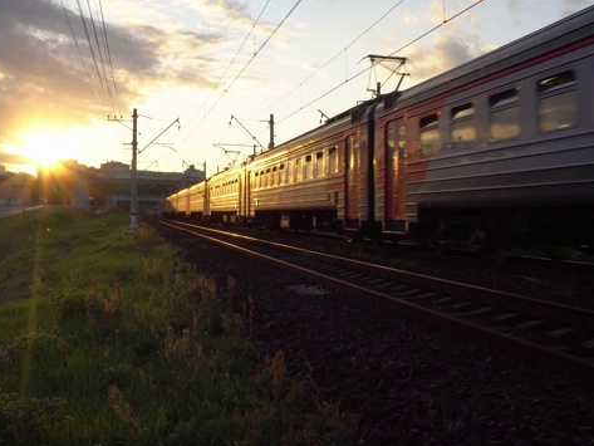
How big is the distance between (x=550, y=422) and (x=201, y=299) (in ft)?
20.1

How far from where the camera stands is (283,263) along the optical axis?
499 inches

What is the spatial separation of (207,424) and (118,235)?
3440 cm

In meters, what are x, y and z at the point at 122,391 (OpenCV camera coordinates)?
(-1.50, 1.44, 5.09)

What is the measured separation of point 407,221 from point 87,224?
223 feet

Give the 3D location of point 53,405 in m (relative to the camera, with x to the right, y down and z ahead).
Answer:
(-1.84, 1.37, 4.46)

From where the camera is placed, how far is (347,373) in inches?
200

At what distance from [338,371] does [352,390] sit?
1.66 ft

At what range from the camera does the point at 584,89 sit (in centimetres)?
719

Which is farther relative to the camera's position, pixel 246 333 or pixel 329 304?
pixel 329 304

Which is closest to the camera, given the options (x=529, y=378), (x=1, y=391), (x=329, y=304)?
(x=529, y=378)

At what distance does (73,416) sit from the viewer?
4.54 m

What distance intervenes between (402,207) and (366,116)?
3018mm

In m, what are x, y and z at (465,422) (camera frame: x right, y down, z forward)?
(1.09, 1.29, 3.85)

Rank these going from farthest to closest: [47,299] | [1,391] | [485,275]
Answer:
[47,299]
[485,275]
[1,391]

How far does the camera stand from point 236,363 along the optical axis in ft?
18.3

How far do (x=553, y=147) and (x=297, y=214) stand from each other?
1446cm

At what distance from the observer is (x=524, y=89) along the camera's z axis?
8266 mm

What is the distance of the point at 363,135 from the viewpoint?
1378 cm

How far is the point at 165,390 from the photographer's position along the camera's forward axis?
16.5ft

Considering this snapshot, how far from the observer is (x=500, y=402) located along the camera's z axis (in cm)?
409

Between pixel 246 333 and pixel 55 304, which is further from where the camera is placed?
pixel 55 304
